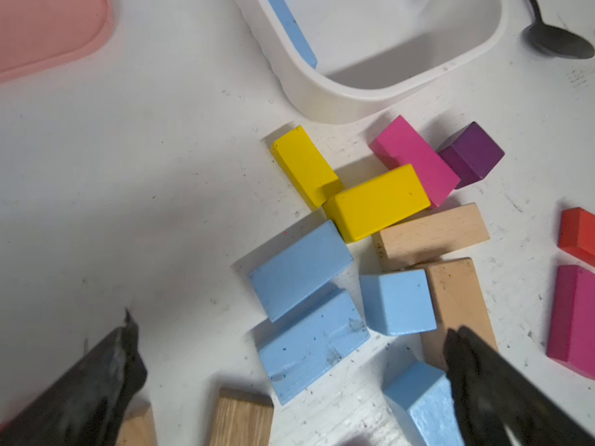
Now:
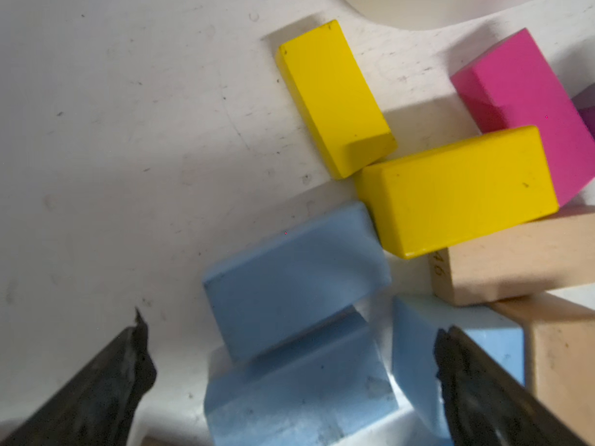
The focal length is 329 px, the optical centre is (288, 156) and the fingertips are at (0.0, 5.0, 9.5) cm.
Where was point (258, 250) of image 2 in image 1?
[277, 254]
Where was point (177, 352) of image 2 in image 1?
[234, 330]
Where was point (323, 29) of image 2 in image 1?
[294, 131]
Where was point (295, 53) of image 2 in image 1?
[281, 145]
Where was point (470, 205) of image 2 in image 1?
[383, 208]
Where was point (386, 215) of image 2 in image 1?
[341, 221]
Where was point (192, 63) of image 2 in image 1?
[225, 158]
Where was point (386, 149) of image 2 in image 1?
[338, 189]
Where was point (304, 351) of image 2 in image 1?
[311, 310]
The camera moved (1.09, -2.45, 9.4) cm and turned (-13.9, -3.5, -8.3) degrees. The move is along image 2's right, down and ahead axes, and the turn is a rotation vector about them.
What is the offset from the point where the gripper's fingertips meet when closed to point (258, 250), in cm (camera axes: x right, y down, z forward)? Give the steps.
Match in image 1: (277, 254)
Lens distortion: small
Corrected for the turn = (277, 254) rotated by (13.9, 3.5, 8.3) degrees = (289, 171)
Parallax in y = 171 − 250 = -79 px
Pixels from centre = 171 − 156 = 15 px
Depth = (focal length × move down − pixels from centre × move ahead) ÷ parallax = (329 × (-2.45) − 15 × 9.4) ÷ (-79) = (-806.05 − 141) ÷ (-79) = -947.05 ÷ (-79) = 12.0 cm
Right of the camera ≈ -1.1 cm
Down from the camera ≈ 3.2 cm
From the fingertips = (right, down, depth) − fingertips = (-1.1, 3.2, 12.0) − (0.0, 5.0, 9.5) = (-1.1, -1.8, 2.5) cm
Would the fingertips close on that exact spot? no
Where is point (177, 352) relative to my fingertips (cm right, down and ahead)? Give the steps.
Match in image 1: (234, 330)
Lens distortion: small
Corrected for the turn = (234, 330) rotated by (13.9, 3.5, 8.3) degrees = (242, 230)
Parallax in y = 230 − 352 = -122 px
Pixels from centre = 230 − 156 = 74 px
Depth = (focal length × move down − pixels from centre × move ahead) ÷ parallax = (329 × (-2.45) − 74 × 9.4) ÷ (-122) = (-806.05 − 695.6) ÷ (-122) = -1501.65 ÷ (-122) = 12.3 cm
Right of the camera ≈ -4.2 cm
Down from the camera ≈ 6.9 cm
From the fingertips = (right, down, depth) − fingertips = (-4.2, 6.9, 12.3) − (0.0, 5.0, 9.5) = (-4.2, 1.9, 2.8) cm
Would the fingertips close on that exact spot? no
